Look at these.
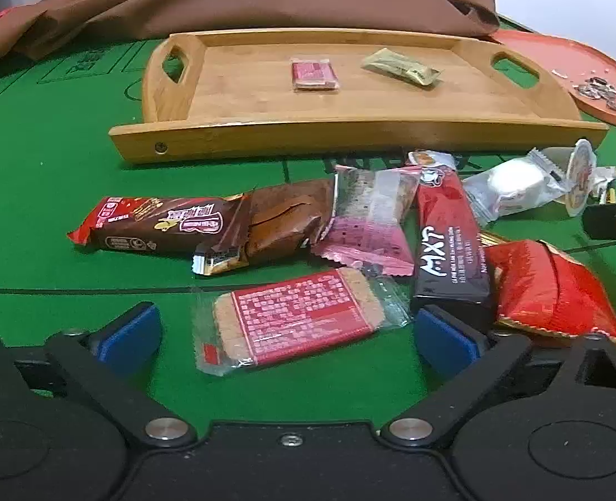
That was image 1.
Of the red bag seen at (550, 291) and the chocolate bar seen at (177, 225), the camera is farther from the chocolate bar.
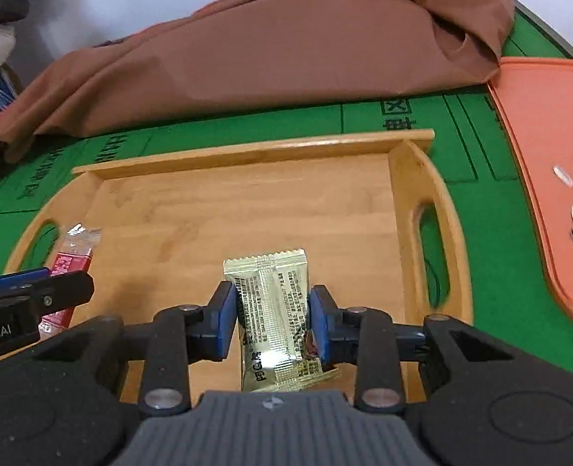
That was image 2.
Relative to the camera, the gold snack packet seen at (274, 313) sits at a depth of 14 centimeters.
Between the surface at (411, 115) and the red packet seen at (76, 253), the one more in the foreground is the red packet seen at (76, 253).
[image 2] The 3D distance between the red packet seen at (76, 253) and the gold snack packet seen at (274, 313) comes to 14 centimeters.
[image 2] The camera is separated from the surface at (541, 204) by 25 centimeters.
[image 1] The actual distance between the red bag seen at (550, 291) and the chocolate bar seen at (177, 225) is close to 15 centimeters.
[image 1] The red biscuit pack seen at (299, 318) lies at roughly 16 centimeters from the camera.
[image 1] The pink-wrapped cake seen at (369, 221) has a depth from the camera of 19 centimeters.
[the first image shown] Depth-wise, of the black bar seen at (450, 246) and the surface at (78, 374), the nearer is the surface at (78, 374).
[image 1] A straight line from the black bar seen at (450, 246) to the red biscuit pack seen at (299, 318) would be 8 centimeters long.
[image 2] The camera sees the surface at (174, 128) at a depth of 43 centimeters.
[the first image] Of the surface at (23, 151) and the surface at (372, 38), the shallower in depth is the surface at (23, 151).
